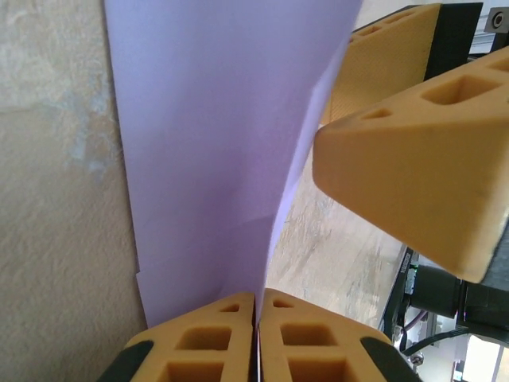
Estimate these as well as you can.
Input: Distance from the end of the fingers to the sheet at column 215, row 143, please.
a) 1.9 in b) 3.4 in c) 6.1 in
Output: a
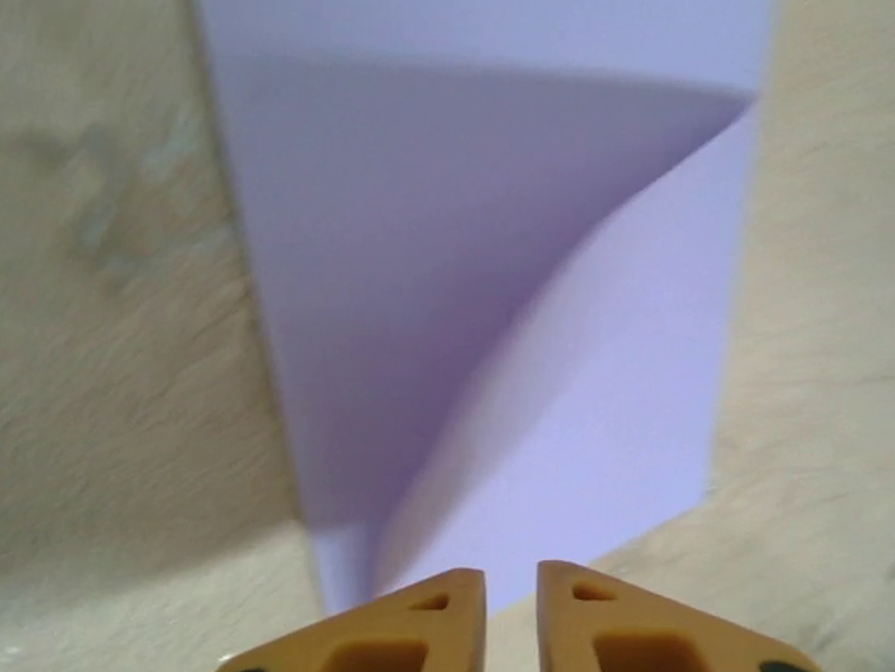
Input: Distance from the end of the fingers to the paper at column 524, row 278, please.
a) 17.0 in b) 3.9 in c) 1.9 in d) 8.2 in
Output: c
